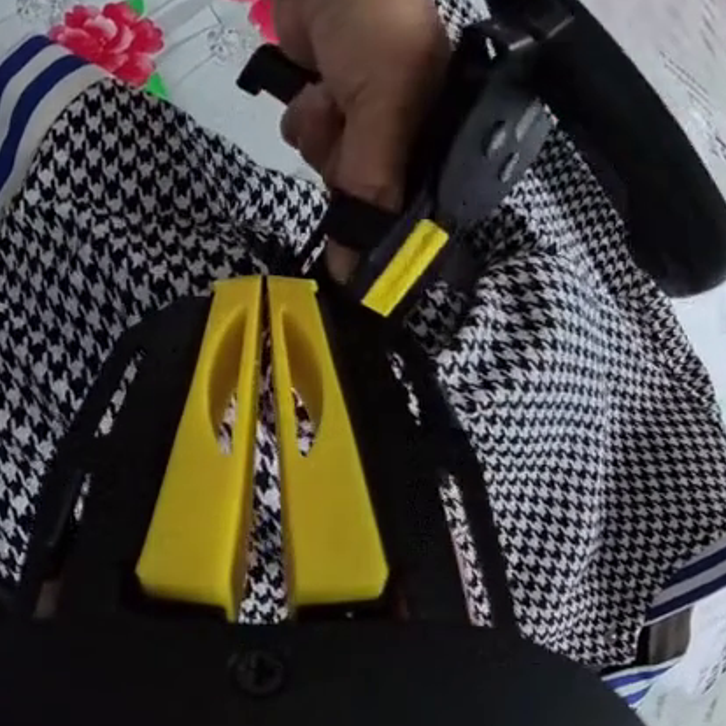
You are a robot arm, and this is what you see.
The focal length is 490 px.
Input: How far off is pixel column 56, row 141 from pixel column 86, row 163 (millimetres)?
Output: 19 millimetres
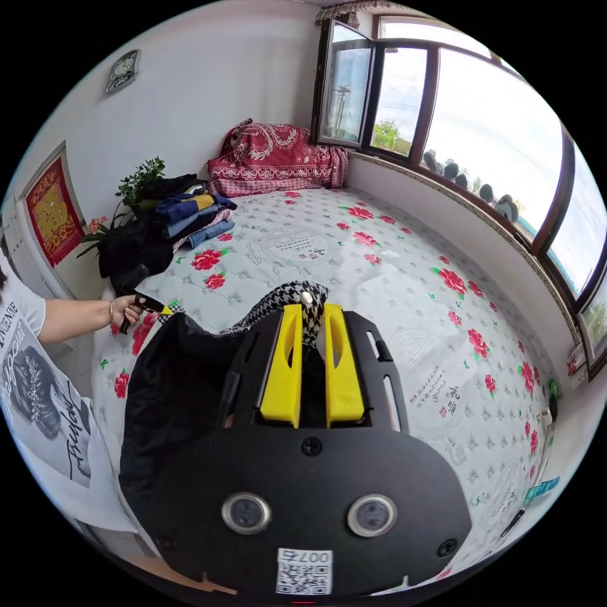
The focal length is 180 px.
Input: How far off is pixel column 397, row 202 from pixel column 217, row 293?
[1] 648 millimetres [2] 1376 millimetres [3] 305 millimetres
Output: 2
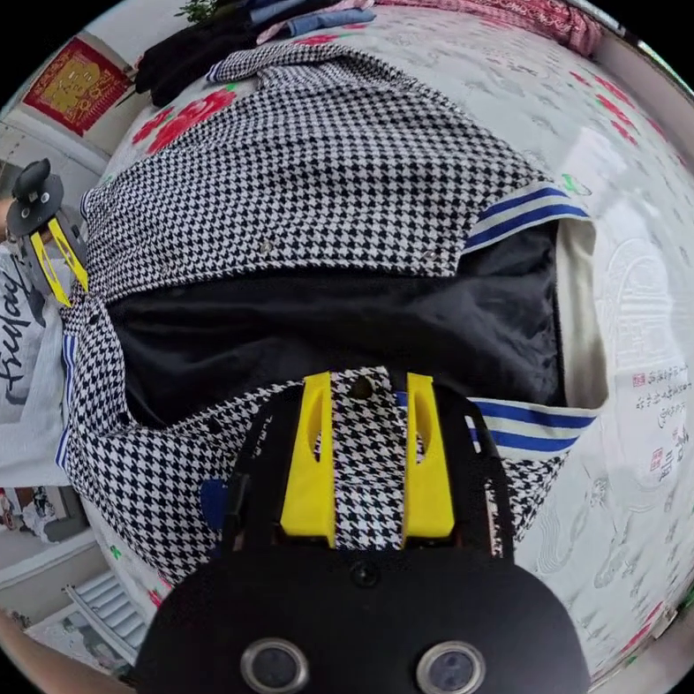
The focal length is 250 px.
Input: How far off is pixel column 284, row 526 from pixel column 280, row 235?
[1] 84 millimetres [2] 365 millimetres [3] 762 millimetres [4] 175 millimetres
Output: 4
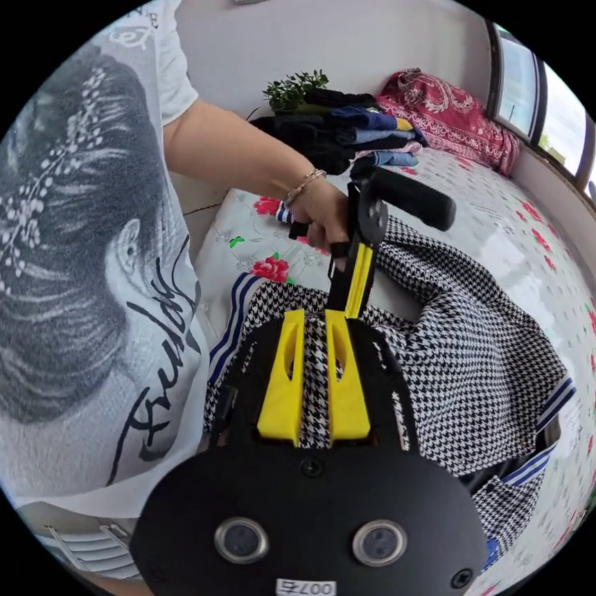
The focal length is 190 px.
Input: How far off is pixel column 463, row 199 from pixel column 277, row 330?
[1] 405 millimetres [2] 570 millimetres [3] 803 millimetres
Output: 3
